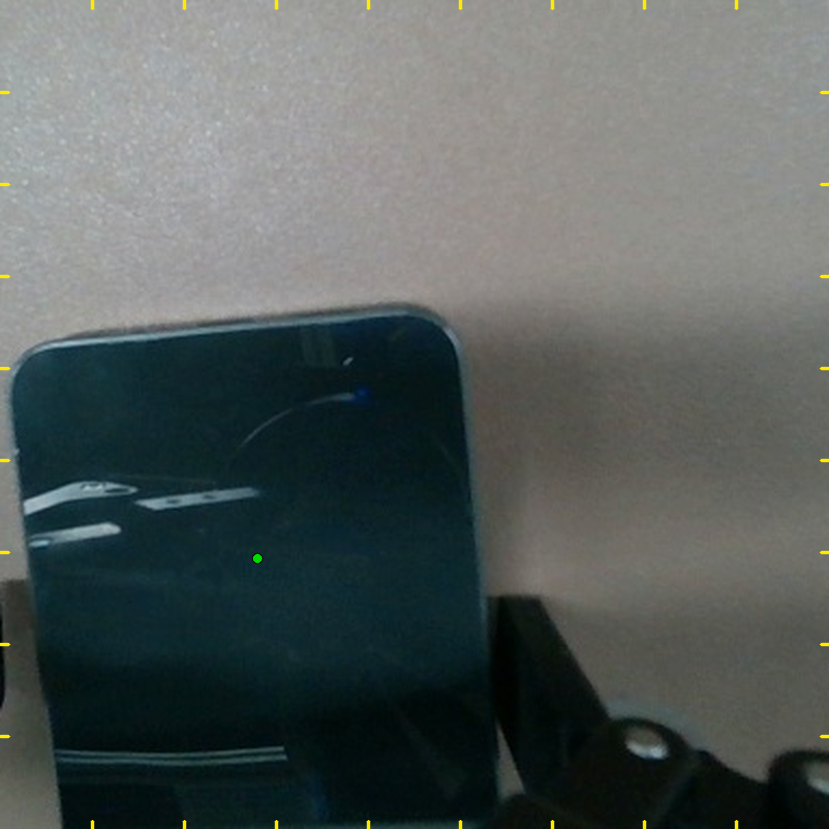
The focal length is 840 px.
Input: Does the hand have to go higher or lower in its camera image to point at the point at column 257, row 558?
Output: up
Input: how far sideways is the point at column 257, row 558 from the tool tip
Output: right 2 mm
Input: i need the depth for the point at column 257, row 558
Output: 133 mm
